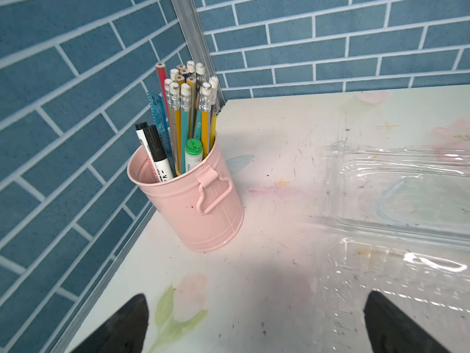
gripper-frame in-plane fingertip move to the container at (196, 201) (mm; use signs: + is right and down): [-59, 37]
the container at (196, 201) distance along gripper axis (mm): 119
